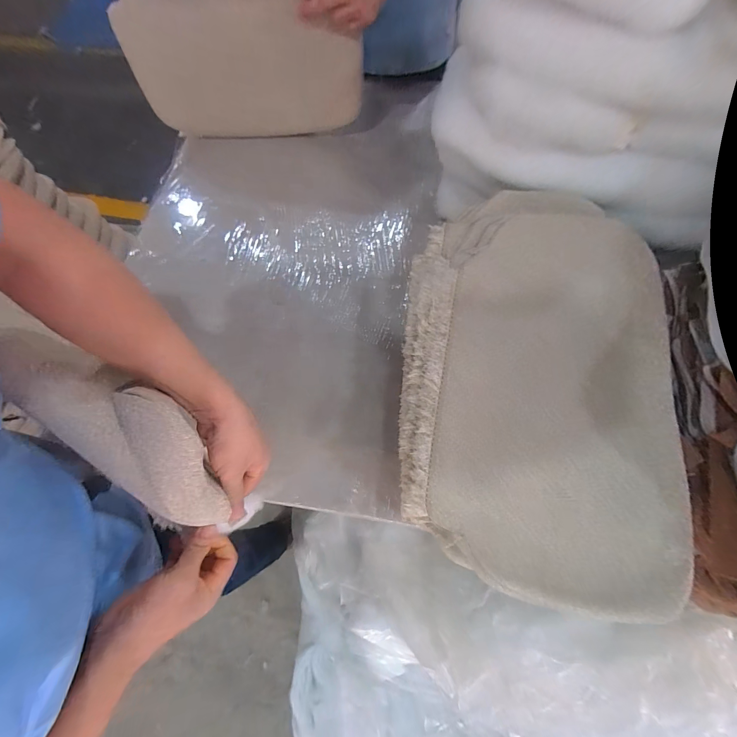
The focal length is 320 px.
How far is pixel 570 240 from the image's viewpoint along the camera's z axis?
16.40 inches

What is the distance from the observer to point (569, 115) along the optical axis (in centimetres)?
38.2

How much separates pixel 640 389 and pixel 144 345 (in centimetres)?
54.0

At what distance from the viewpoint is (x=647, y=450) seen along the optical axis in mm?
349

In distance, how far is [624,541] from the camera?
0.318 metres

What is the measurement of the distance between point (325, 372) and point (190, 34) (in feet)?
2.210

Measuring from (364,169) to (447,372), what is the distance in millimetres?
553

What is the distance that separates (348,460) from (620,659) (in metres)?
0.407

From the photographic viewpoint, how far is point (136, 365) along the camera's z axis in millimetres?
314

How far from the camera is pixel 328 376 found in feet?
1.786

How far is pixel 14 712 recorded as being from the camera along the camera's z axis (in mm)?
173

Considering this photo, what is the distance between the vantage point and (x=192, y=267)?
0.648m

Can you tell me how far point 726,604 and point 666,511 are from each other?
18.7 cm

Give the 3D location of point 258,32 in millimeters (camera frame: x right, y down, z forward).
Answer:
(-194, -594, 561)

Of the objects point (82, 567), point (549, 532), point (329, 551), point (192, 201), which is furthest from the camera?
point (192, 201)

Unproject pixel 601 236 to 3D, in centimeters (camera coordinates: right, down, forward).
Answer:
(30.3, -17.2, 41.4)

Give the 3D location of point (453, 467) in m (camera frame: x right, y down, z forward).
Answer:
(0.099, 0.115, 0.366)

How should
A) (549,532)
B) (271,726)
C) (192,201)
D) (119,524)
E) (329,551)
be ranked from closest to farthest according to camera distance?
(549,532) < (119,524) < (329,551) < (192,201) < (271,726)

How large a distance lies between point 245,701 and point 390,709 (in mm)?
704

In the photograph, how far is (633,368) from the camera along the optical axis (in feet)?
1.256

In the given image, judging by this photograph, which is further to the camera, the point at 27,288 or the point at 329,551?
the point at 329,551

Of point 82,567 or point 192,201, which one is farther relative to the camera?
point 192,201

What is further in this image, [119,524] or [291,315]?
[291,315]
